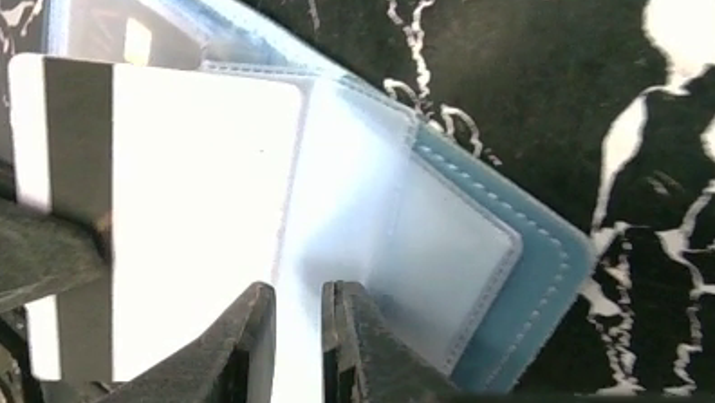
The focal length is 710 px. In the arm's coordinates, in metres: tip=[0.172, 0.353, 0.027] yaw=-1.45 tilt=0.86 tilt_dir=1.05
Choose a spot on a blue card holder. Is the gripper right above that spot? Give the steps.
Blue card holder: pixel (457, 212)
Spot straight below the gripper: (339, 273)
Gap right in the image ≈ 0.030 m
Gap up in the image ≈ 0.025 m
Image right, in the arm's axes = (cos(yaw), sin(yaw)) = (cos(-1.45), sin(-1.45)) = (0.121, -0.993)
Image up, in the arm's axes = (-sin(yaw), cos(yaw)) = (0.993, 0.121)
Move = gap right × image right + gap up × image up = 0.030 × (0.121, -0.993) + 0.025 × (0.993, 0.121) = (0.028, -0.027) m
Goal = tip + move = (0.172, 0.353) + (0.028, -0.027) = (0.200, 0.326) m
Length of the move = √(0.028² + (-0.027)²) = 0.039 m
Lined up (within 0.02 m)? 0.039 ≥ 0.02, so no
